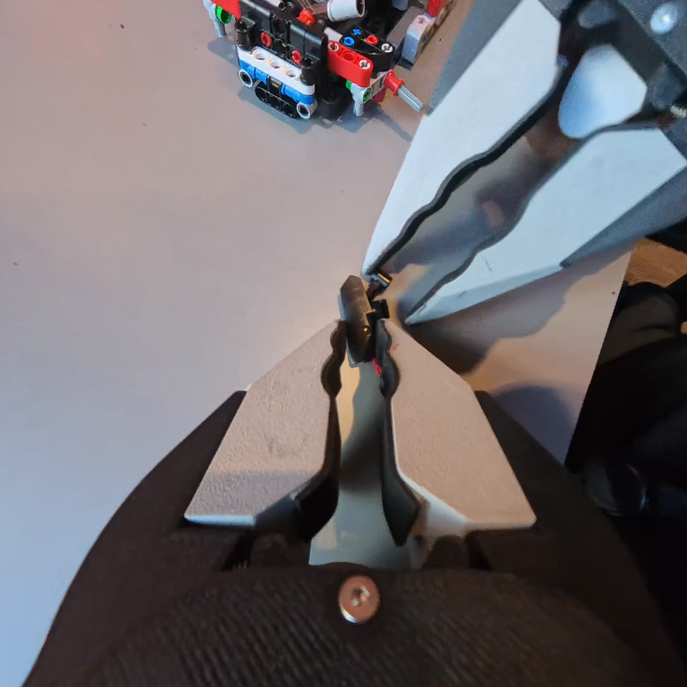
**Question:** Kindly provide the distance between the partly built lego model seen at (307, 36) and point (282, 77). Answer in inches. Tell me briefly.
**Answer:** roughly 0.8 in

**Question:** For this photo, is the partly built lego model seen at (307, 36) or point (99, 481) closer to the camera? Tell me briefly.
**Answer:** Point (99, 481), by the look of it.

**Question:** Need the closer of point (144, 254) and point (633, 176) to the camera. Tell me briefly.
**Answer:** The nearer one is point (633, 176).

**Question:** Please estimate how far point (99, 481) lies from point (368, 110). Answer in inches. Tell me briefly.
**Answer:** Looks like 8.4 in.

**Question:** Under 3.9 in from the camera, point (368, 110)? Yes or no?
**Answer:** No.

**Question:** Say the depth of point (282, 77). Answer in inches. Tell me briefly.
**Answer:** The depth is 6.6 in.

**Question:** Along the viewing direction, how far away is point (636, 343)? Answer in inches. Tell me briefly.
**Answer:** 10.4 in or so.

